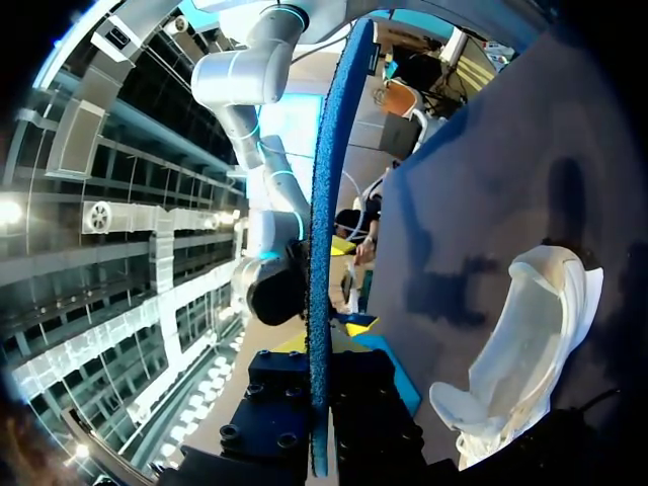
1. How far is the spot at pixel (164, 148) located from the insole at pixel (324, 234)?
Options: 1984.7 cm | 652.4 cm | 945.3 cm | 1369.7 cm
652.4 cm
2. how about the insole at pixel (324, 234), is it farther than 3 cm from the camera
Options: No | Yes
Yes
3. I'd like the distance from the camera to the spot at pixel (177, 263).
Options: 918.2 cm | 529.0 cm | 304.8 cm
529.0 cm
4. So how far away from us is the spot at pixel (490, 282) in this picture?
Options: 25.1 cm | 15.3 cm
25.1 cm
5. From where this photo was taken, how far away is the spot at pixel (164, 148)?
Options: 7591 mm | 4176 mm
4176 mm
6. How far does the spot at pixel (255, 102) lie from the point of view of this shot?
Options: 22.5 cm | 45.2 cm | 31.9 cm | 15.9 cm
31.9 cm
